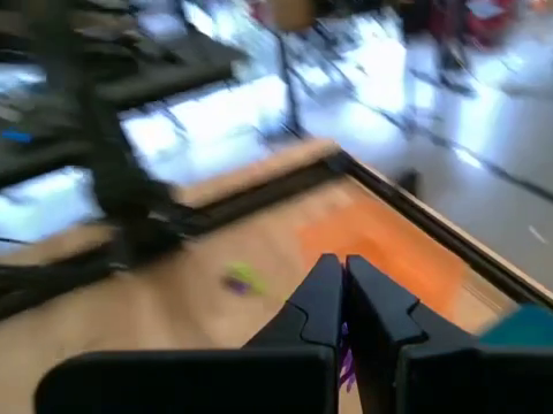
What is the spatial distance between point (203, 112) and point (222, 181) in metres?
2.942

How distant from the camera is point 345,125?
286.7 centimetres

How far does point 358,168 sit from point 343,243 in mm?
190

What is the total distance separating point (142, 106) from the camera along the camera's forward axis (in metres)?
0.920

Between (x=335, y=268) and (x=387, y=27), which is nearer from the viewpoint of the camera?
(x=335, y=268)

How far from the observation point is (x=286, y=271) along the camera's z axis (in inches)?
20.88

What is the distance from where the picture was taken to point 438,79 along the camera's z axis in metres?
3.232

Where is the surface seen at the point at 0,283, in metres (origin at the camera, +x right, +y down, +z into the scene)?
(-0.376, 0.105, 0.546)

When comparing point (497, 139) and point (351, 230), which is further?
point (497, 139)

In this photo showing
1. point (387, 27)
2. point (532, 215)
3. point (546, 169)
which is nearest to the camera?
point (532, 215)

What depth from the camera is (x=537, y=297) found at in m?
0.395

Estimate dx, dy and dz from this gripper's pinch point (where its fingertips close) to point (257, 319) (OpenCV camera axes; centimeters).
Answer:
(-4.4, 12.3, 36.8)

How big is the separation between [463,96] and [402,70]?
30.29 inches

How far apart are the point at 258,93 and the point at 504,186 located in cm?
229.6

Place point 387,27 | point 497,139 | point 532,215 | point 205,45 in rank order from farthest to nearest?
point 387,27
point 497,139
point 532,215
point 205,45

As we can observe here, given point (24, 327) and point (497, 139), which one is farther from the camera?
point (497, 139)

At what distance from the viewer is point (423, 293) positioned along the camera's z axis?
0.450 meters

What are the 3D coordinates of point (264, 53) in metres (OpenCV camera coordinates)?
(-0.099, -1.378, 3.362)

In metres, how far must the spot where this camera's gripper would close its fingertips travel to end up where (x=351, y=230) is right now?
0.457

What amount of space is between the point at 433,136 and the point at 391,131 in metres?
0.305

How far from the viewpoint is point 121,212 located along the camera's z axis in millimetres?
553

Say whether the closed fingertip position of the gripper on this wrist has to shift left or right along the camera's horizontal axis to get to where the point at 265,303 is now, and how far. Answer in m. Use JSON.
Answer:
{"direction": "left", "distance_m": 0.034}

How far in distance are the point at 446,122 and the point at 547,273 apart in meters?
1.489

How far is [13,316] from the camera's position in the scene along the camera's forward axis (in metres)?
0.570

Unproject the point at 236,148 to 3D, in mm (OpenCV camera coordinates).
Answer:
(-286, -433, 2821)

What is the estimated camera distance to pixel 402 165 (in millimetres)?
2280

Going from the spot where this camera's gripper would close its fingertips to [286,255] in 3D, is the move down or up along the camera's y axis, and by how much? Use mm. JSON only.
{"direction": "down", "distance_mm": 54}
